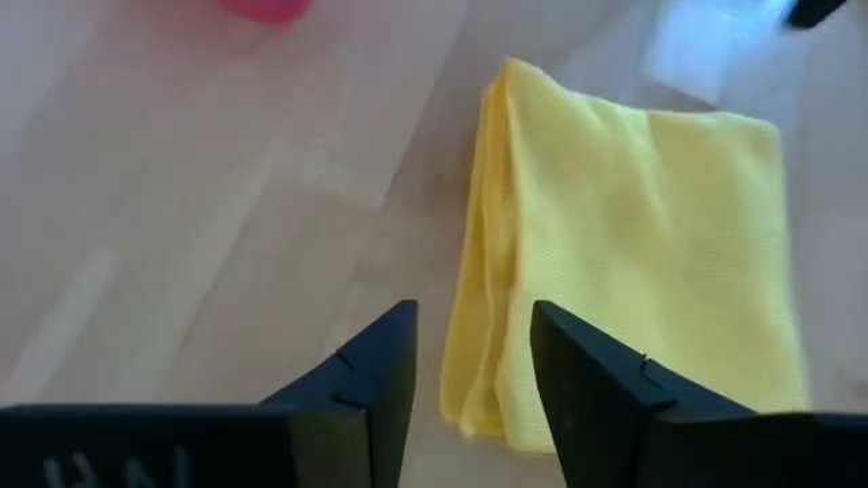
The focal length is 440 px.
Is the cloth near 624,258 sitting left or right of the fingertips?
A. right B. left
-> A.
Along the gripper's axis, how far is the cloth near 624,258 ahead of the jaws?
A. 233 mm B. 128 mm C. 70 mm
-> C.
